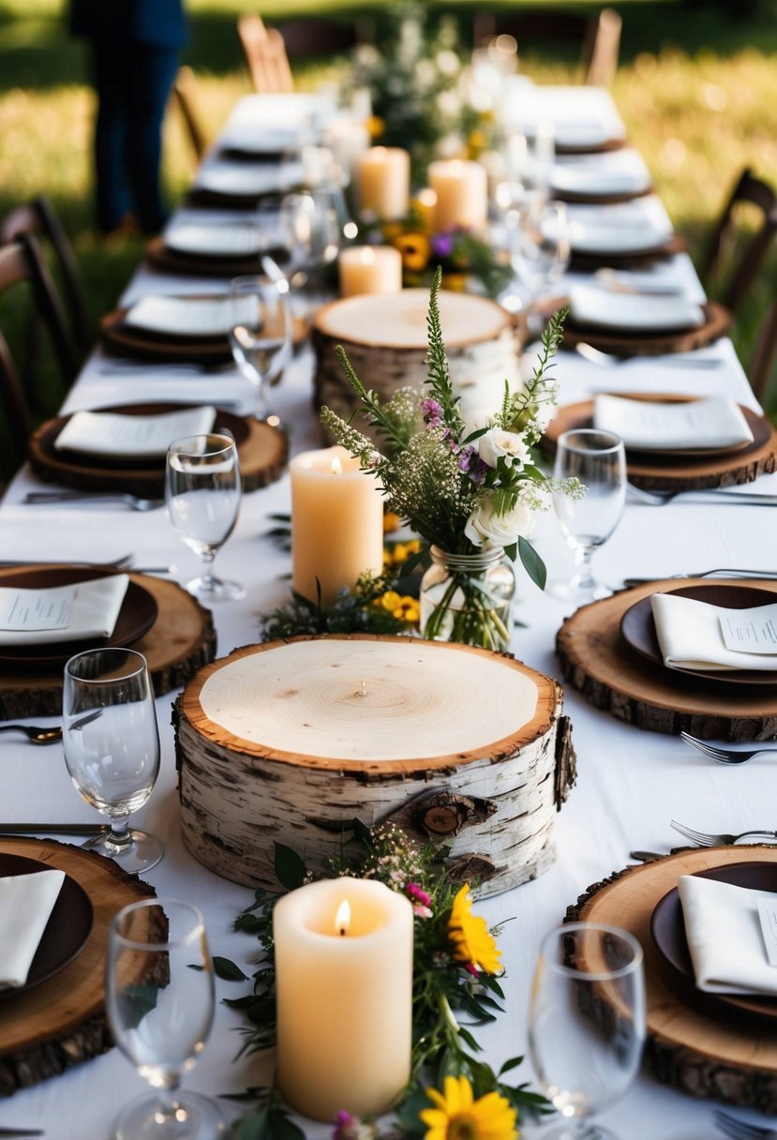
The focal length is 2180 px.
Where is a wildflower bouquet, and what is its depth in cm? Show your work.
Location: (461, 484)
Edges: (438, 268), (489, 648)
Apparent size = √((489 − 438)² + (648 − 268)²) = 383 px
Real size ≈ 32.2 cm
Distance from the camera = focal length × real size ÷ apparent size = 2180 × 32.2 ÷ 383 = 183.3 cm
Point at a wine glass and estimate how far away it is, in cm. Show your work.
Location: (112, 747)
Edges: (99, 649), (131, 872)
Apparent size = √((131 − 99)² + (872 − 649)²) = 225 px
Real size ≈ 17.1 cm
Distance from the camera = focal length × real size ÷ apparent size = 2180 × 17.1 ÷ 225 = 165.7 cm
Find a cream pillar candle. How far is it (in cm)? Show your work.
Location: (343, 996)
Edges: (332, 1120), (345, 877)
Apparent size = √((345 − 332)² + (1120 − 877)²) = 243 px
Real size ≈ 16.1 cm
Distance from the camera = focal length × real size ÷ apparent size = 2180 × 16.1 ÷ 243 = 144.4 cm
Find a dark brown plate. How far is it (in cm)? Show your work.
Location: (127, 459)
Edges: (38, 450), (246, 426)
Apparent size = √((246 − 38)² + (450 − 426)²) = 209 px
Real size ≈ 23.6 cm
Distance from the camera = focal length × real size ÷ apparent size = 2180 × 23.6 ÷ 209 = 246.2 cm
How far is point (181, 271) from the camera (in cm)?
329.1
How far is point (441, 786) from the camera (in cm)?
163.6
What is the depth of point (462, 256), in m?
3.043
